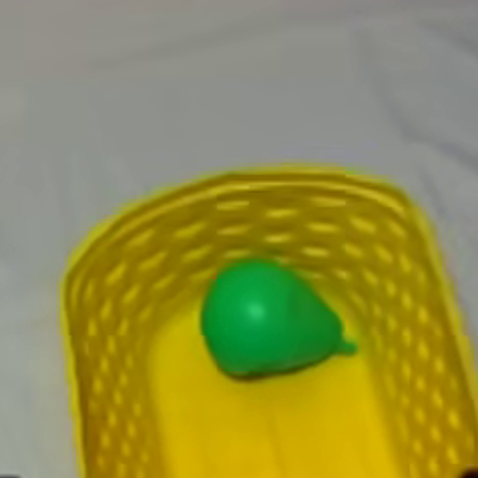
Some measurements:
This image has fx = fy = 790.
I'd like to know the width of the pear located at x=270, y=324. approximately 65 mm
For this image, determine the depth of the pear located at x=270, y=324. approximately 403 mm
